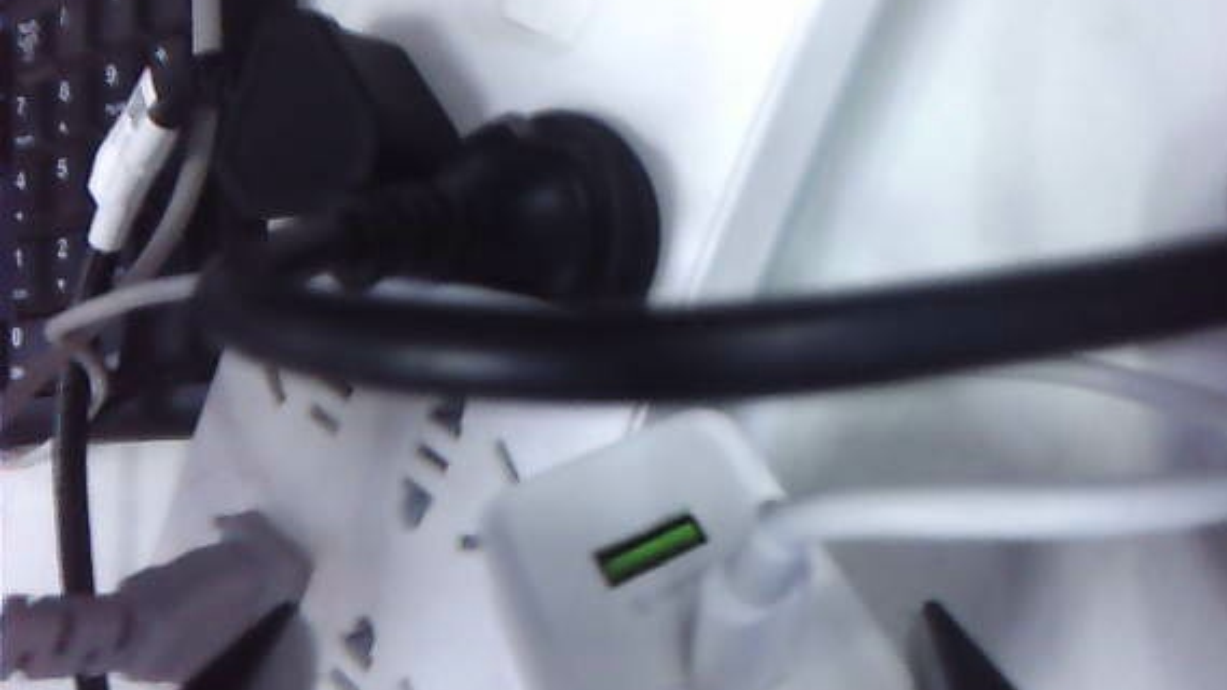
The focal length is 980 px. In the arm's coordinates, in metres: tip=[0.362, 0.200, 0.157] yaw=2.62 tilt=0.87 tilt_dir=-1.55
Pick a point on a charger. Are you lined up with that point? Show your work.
Charger: pixel (671, 609)
Spot straight below the gripper: (610, 619)
Error right in the picture ≈ 0.005 m
Error up in the picture ≈ 0.002 m
Picture right, in the arm's axes = (cos(yaw), sin(yaw)) = (cos(2.62), sin(2.62)) = (-0.867, 0.498)
Picture up, in the arm's axes = (-sin(yaw), cos(yaw)) = (-0.498, -0.867)
Move = error right × picture right + error up × picture up = 0.005 × (-0.867, 0.498) + 0.002 × (-0.498, -0.867) = (-0.005, 0.001) m
Goal = tip + move = (0.362, 0.200) + (-0.005, 0.001) = (0.357, 0.201) m
Distance to move = √((-0.005)² + 0.001²) = 0.005 m
Lined up (within 0.02 m)? 0.005 < 0.02, so yes
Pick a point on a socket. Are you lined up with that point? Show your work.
Socket: pixel (356, 488)
Spot straight below the gripper: (610, 619)
Error right in the picture ≈ -0.078 m
Error up in the picture ≈ 0.005 m
Picture right, in the arm's axes = (cos(yaw), sin(yaw)) = (cos(2.62), sin(2.62)) = (-0.867, 0.498)
Picture up, in the arm's axes = (-sin(yaw), cos(yaw)) = (-0.498, -0.867)
Move = error right × picture right + error up × picture up = -0.078 × (-0.867, 0.498) + 0.005 × (-0.498, -0.867) = (0.065, -0.043) m
Goal = tip + move = (0.362, 0.200) + (0.065, -0.043) = (0.427, 0.157) m
Distance to move = √(0.065² + (-0.043)²) = 0.078 m
Lined up (within 0.02 m)? 0.078 ≥ 0.02, so no
